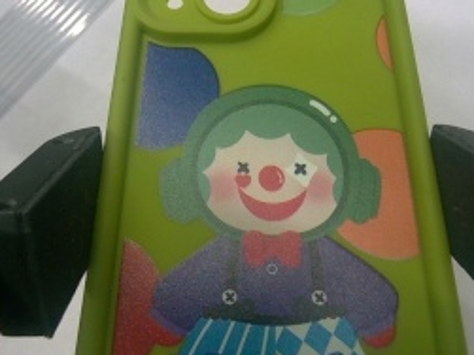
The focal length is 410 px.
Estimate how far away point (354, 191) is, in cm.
8.2
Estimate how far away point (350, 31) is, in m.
0.10
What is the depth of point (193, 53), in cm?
9.5
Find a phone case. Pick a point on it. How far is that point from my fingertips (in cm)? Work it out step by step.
Where the fingertips would meet: at (267, 182), depth: about 11.2 cm
Phone case: at (270, 278), depth: about 7.5 cm
Forward = object depth - fingertip depth = 7.5 - 11.2 = -3.7 cm
Right of the fingertips: about -0.2 cm
Down from the fingertips: about 1.6 cm
Distance = sqrt(forward^2 + right^2 + down^2) = sqrt((-3.7)^2 + (-0.2)^2 + 1.6^2) = 4.0 cm
